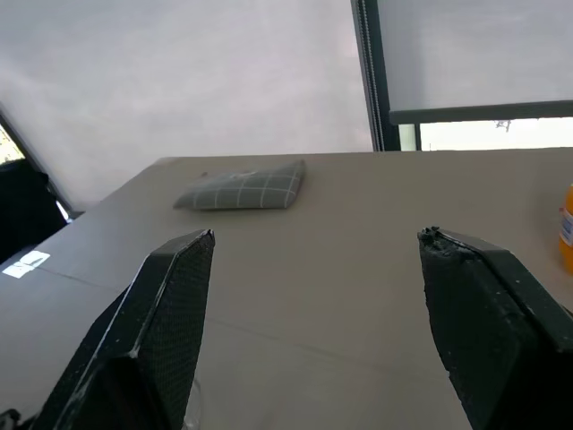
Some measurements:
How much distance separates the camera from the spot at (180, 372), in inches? ~2.8 inches
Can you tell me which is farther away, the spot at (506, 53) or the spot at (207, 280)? the spot at (506, 53)
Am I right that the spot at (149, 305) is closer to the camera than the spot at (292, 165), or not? yes
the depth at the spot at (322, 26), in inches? ~29.3 inches
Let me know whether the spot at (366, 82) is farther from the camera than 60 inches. no
